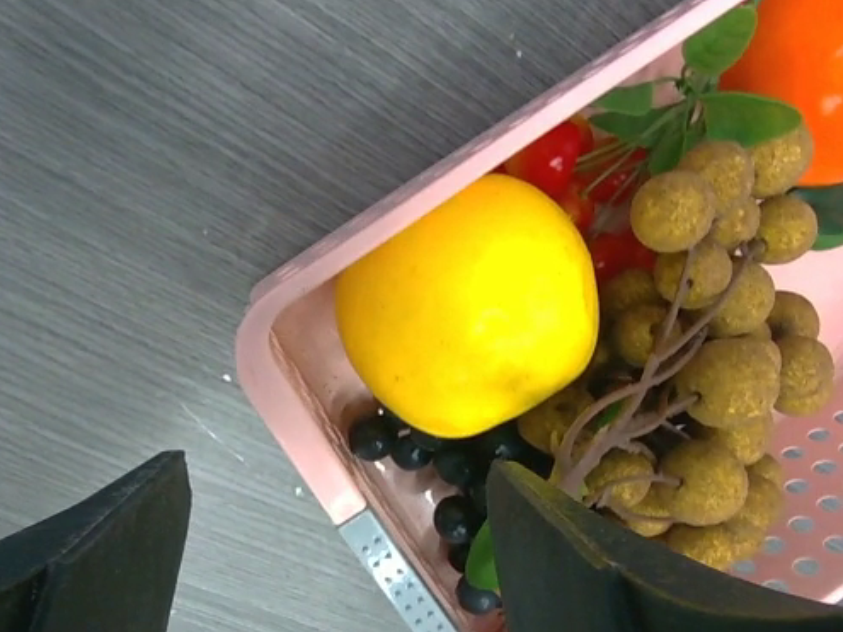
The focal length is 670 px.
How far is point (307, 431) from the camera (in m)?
0.177
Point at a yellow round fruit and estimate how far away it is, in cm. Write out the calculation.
Location: (469, 317)
Endpoints: (368, 385), (583, 241)
Size in the image = √((583 − 368)² + (385 − 241)²) = 259 px
Real size ≈ 7.4 cm
Depth = focal length × real size ÷ size in the image = 670 × 7.4 ÷ 259 = 19.1 cm
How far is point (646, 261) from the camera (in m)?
0.228
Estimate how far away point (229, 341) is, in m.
0.248
